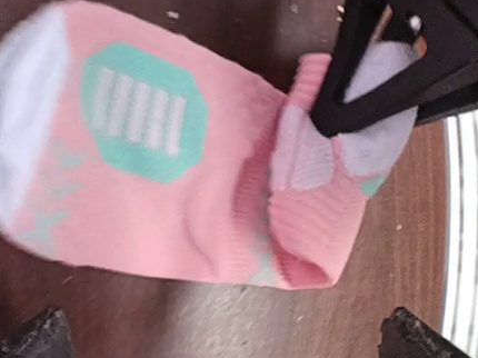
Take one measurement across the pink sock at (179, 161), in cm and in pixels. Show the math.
Physical size ≈ 9.2 cm
Edges: (154, 276), (205, 48)
Apparent size = √((205 − 154)² + (276 − 48)²) = 234 px
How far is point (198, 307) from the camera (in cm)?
14.1
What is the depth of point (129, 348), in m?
0.126
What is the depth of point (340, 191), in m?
0.139
